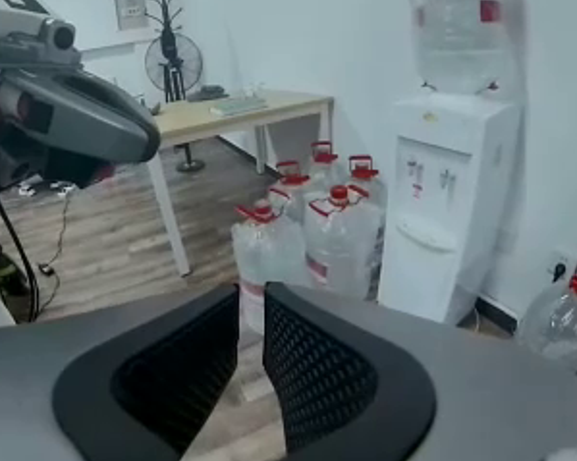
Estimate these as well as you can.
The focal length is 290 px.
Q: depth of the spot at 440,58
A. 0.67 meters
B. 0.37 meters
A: A
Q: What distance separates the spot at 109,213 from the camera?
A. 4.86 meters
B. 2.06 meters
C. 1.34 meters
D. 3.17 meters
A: B
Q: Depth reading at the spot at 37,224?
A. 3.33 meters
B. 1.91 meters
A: B
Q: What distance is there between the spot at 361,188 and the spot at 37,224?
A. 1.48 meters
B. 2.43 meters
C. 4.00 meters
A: B
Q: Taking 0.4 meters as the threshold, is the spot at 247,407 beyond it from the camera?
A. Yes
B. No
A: A
